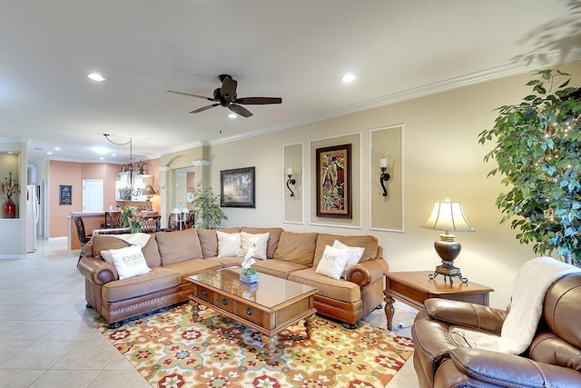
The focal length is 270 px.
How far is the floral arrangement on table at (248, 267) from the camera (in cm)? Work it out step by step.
Edges: (248, 247), (253, 283)
Actual span ~ 40.2 cm
Span in pixels = sqrt((253 - 248)**2 + (283 - 247)**2) = 36 px
Distance from the camera = focal length * actual span / span in pixels = 270 * 40.2 / 36 = 301.5 cm
